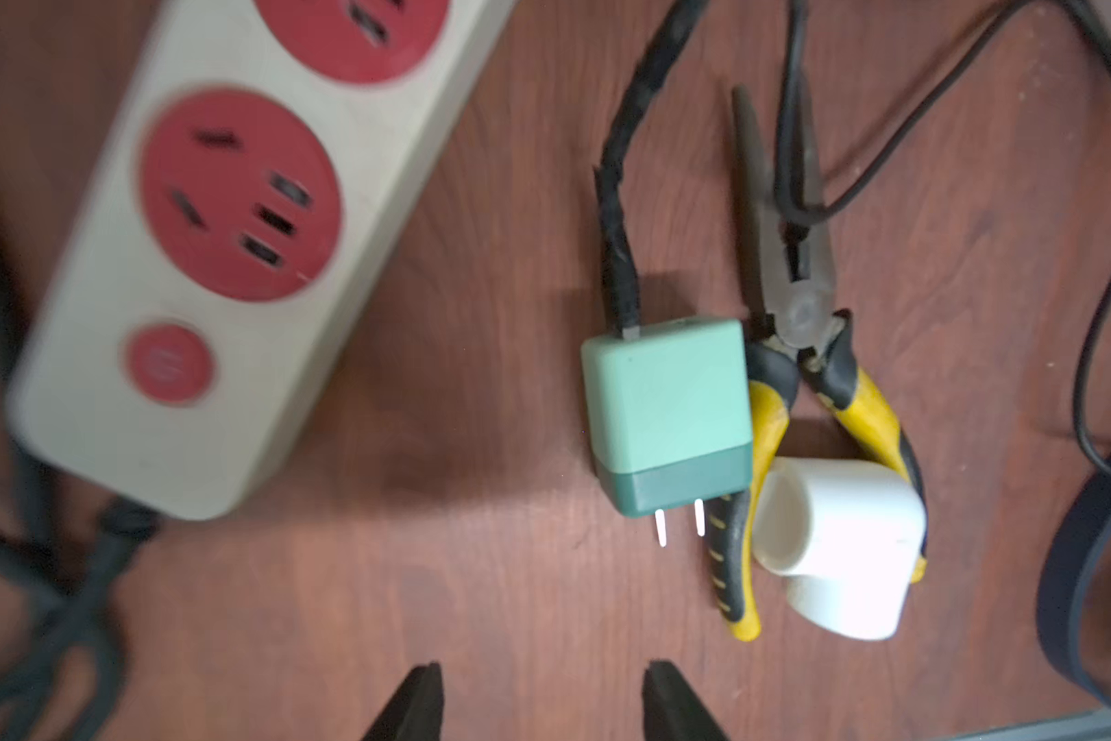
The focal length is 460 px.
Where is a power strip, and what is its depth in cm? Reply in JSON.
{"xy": [292, 106], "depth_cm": 8.9}
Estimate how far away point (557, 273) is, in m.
0.13
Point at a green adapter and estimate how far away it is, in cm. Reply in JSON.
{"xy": [667, 380], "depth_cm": 11.7}
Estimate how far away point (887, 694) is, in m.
0.19
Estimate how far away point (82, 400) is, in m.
0.10
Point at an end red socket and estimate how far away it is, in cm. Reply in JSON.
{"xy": [361, 38], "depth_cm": 8.7}
